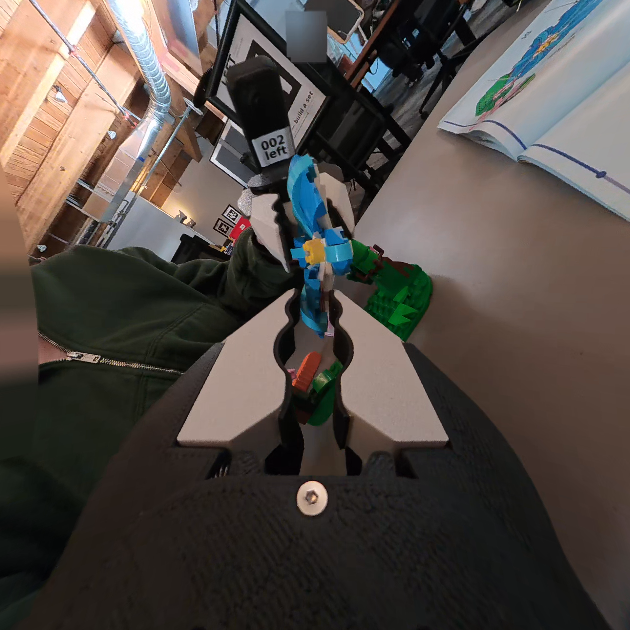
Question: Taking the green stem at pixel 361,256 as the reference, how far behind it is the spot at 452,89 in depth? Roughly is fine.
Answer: 16 cm

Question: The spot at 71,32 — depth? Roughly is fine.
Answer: 256 cm

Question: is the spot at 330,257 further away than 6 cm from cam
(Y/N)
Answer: Y

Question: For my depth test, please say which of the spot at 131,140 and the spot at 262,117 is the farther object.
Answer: The spot at 131,140

